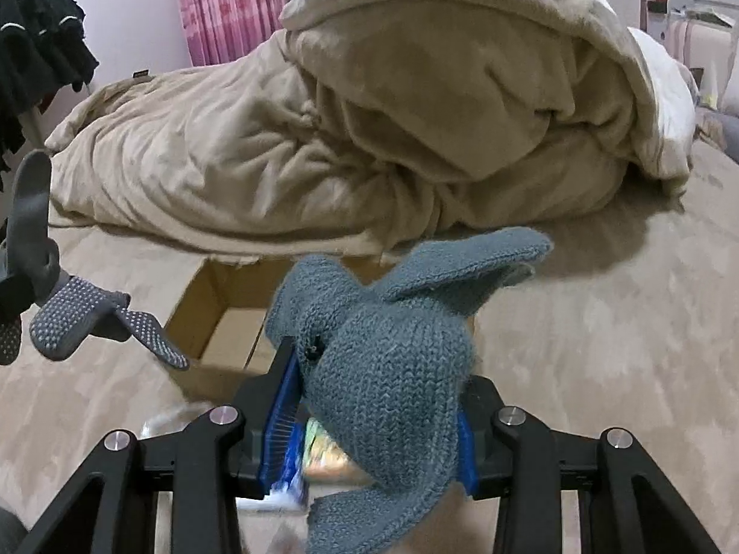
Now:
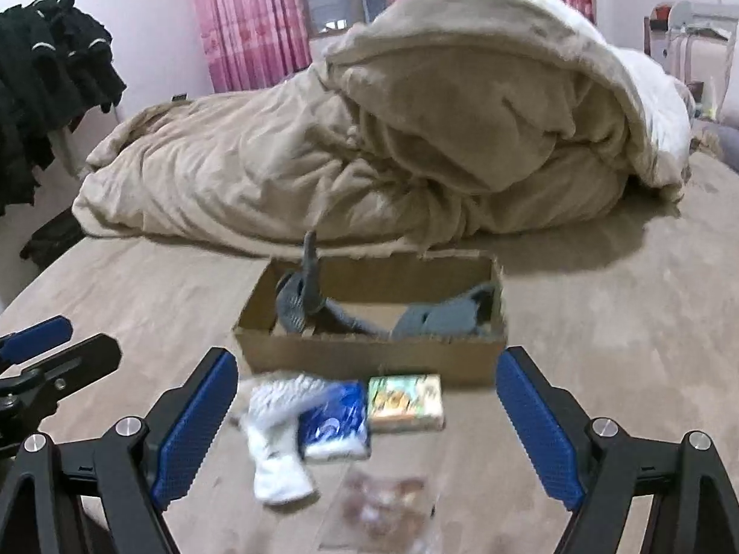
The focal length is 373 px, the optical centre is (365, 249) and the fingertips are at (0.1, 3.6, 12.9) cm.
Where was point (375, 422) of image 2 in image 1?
[312, 474]
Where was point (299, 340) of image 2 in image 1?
[229, 367]
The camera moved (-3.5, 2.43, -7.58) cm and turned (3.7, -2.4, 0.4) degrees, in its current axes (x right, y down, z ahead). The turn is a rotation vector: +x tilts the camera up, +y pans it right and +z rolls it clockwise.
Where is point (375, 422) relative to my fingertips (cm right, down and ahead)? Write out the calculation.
Same point in image 1: (312, 474)
Lens distortion: too large to triangulate
Estimated depth ≈ 28.7 cm
Right of the camera ≈ 0.8 cm
Down from the camera ≈ 14.4 cm
Offset = (right, down, depth) - fingertips = (0.8, 14.4, 28.7) - (0.1, 3.6, 12.9) = (0.7, 10.8, 15.8) cm
Would closing now pinch that exact spot? no
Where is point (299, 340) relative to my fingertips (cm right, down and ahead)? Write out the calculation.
Same point in image 1: (229, 367)
Lens distortion: too large to triangulate
Estimated depth ≈ 31.7 cm
Right of the camera ≈ -5.8 cm
Down from the camera ≈ 8.1 cm
Offset = (right, down, depth) - fingertips = (-5.8, 8.1, 31.7) - (0.1, 3.6, 12.9) = (-5.9, 4.5, 18.8) cm
Would closing now pinch that exact spot? no
